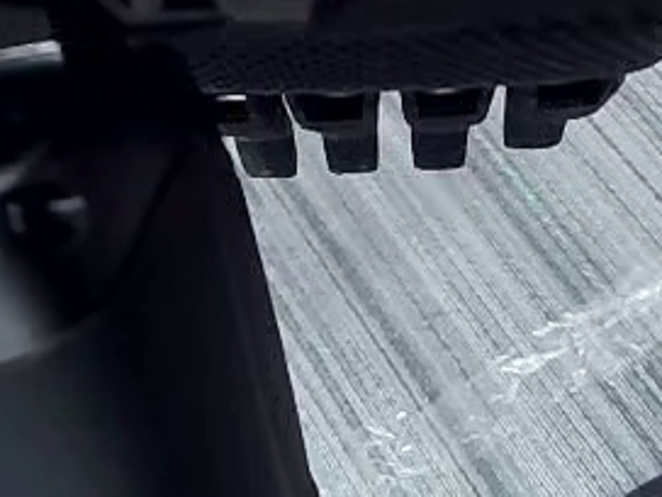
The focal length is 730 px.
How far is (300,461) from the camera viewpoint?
8.6 centimetres

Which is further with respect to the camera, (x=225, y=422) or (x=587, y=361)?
(x=587, y=361)

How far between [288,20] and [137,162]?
0.056ft

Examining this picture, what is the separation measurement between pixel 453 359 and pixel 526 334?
0.207ft

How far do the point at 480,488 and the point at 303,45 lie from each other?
0.568 metres

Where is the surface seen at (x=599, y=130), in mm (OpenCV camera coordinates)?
(225, -98, 604)

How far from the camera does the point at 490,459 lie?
0.580 metres

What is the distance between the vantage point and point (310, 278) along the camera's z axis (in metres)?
0.661

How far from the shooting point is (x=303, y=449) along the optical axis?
0.291 feet

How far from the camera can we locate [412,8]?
0.061 meters

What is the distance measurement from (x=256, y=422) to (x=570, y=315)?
1.806 feet

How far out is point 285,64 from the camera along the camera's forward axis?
0.072 meters

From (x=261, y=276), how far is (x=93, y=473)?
0.030 metres

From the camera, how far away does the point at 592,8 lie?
62 mm

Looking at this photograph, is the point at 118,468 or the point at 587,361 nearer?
the point at 118,468

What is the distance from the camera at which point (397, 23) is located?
6.4cm

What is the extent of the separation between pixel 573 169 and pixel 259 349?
576 mm

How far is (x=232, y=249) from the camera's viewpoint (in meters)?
0.070

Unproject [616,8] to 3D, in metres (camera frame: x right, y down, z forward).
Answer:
(0.024, -0.020, 0.062)

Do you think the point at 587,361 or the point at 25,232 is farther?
the point at 587,361

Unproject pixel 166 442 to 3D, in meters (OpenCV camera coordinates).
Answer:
(-0.013, 0.016, 0.061)
